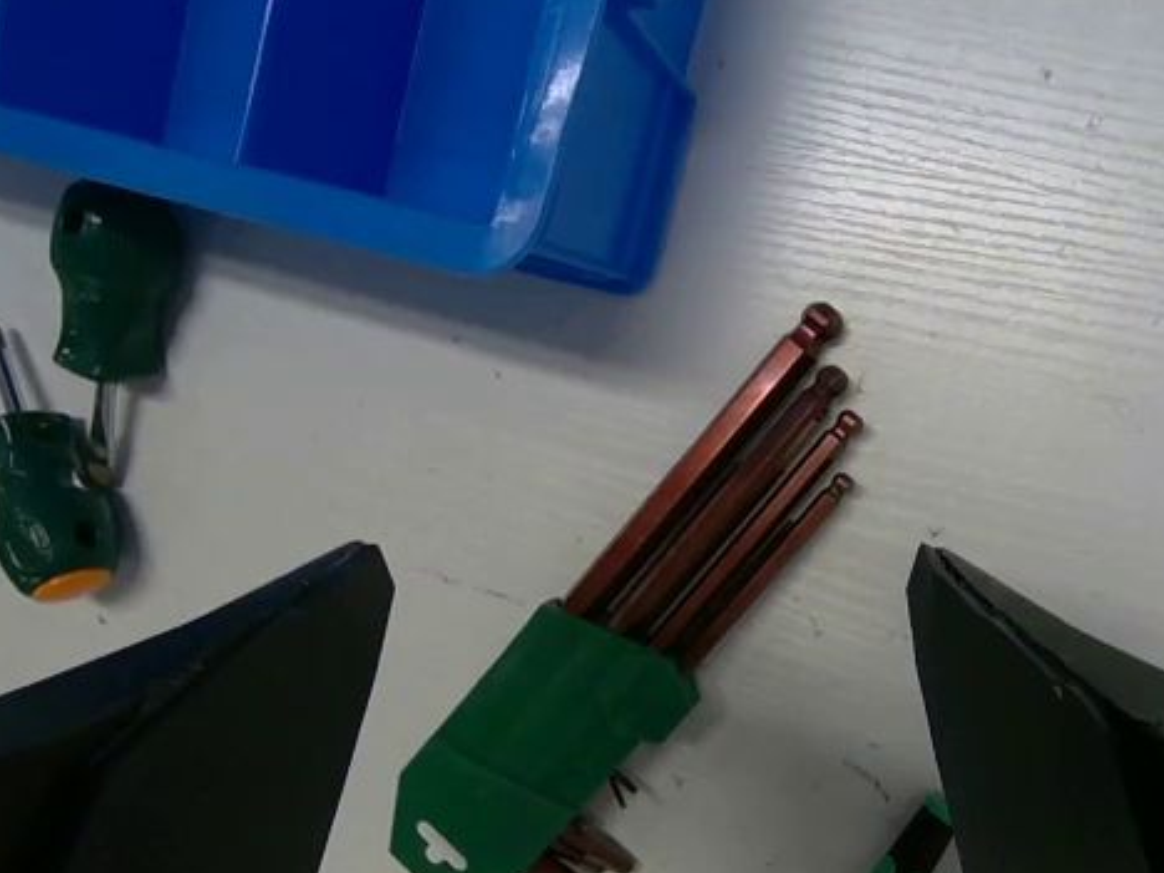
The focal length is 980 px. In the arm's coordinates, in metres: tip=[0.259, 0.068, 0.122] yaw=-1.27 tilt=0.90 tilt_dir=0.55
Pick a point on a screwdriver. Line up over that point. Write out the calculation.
Screwdriver: at (53, 516)
Spot straight below the gripper: (781, 520)
Offset right in the image ~ -0.224 m
Offset up in the image ~ -0.005 m
Image right, in the arm's axes = (cos(yaw), sin(yaw)) = (cos(-1.27), sin(-1.27)) = (0.296, -0.955)
Image up, in the arm's axes = (-sin(yaw), cos(yaw)) = (0.955, 0.296)
Move = offset right * image right + offset up * image up = -0.224 * (0.296, -0.955) + (-0.005) * (0.955, 0.296) = (-0.071, 0.212) m
Goal = tip + move = (0.259, 0.068) + (-0.071, 0.212) = (0.188, 0.280) m
Length of the move = sqrt((-0.071)**2 + 0.212**2) = 0.224 m
Lined up already (within 0.02 m)? 0.224 >= 0.02, so no
